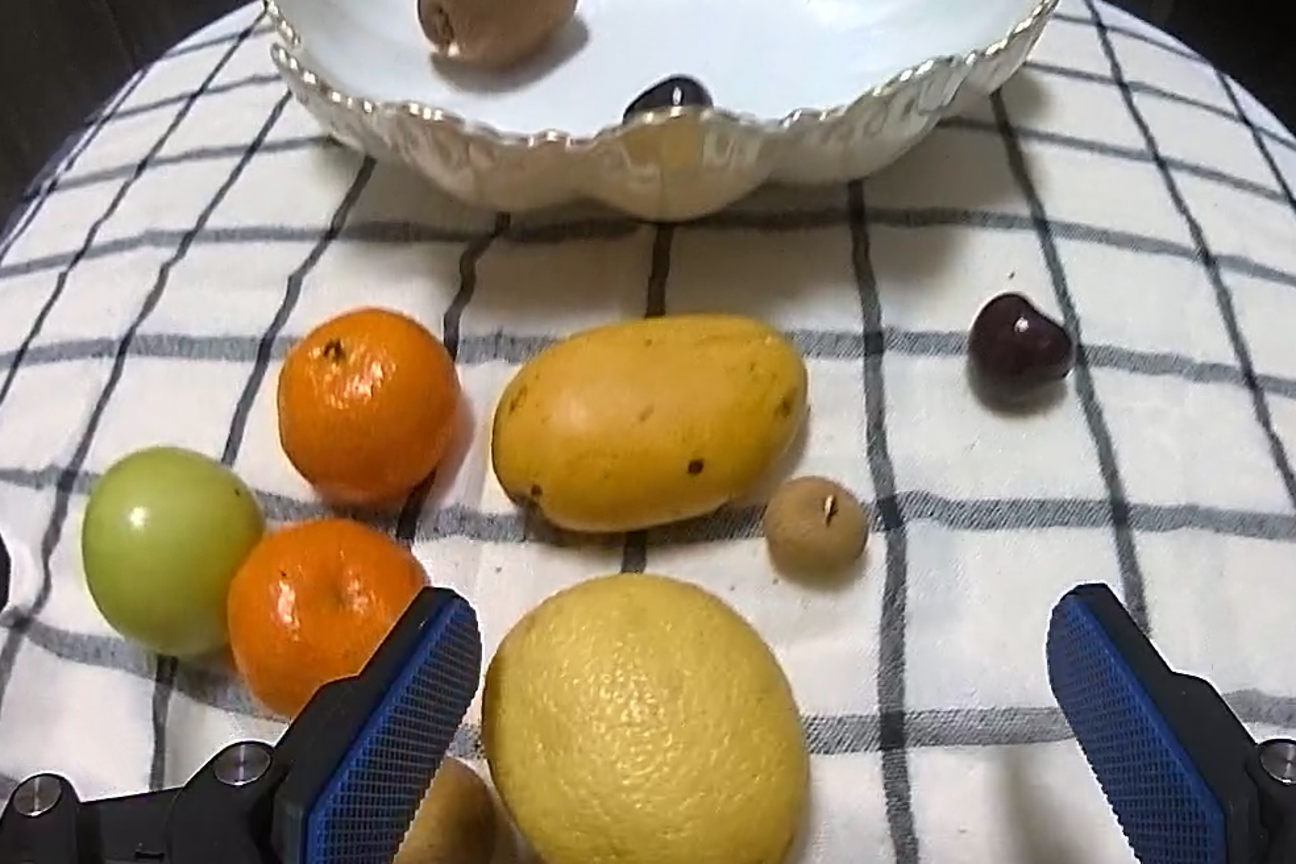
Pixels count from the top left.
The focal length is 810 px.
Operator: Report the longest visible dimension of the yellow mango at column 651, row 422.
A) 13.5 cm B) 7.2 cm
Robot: B
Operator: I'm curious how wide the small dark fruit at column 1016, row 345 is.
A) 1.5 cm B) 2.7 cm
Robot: B
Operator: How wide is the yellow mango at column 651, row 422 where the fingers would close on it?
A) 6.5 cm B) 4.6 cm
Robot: B
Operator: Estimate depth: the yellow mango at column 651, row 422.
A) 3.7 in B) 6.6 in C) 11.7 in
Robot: B
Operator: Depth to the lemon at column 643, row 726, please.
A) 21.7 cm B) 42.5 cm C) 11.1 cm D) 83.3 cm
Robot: C
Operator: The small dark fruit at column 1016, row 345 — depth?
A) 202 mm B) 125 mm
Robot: A
